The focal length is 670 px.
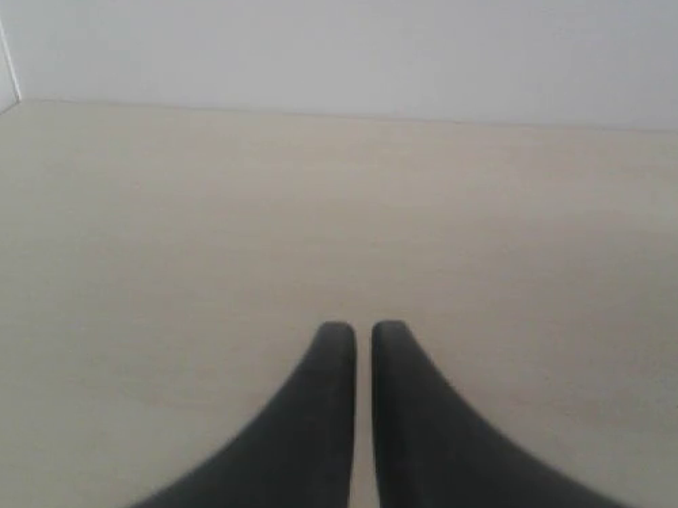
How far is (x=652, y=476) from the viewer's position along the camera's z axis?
0.327 meters

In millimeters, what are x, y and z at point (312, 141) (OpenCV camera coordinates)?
(-26, -110, 648)

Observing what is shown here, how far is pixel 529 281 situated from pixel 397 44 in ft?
0.976

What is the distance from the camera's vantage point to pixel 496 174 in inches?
23.18

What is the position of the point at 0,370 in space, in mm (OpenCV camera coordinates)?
(-191, 65, 395)

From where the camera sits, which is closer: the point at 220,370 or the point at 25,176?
the point at 220,370

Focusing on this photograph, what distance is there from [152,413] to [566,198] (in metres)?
0.367

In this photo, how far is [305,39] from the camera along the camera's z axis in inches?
25.70

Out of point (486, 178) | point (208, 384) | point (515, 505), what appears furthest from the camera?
point (486, 178)

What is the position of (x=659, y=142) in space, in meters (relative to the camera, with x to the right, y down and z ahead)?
(0.312, -0.108, 0.637)

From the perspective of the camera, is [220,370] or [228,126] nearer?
[220,370]

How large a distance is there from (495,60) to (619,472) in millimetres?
425

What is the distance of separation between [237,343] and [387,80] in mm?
361

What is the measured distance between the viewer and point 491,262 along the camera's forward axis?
18.81 inches

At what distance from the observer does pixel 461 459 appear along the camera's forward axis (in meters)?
0.076

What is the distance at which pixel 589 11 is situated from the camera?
593 mm

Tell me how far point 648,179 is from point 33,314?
497 millimetres

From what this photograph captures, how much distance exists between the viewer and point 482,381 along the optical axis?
1.249 feet

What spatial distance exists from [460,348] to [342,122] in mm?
352

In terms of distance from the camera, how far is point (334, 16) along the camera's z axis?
2.079 feet

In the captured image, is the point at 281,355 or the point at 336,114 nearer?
the point at 281,355

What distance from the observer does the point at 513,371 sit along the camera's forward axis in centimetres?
38.6

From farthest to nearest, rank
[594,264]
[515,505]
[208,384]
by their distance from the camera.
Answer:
1. [594,264]
2. [208,384]
3. [515,505]
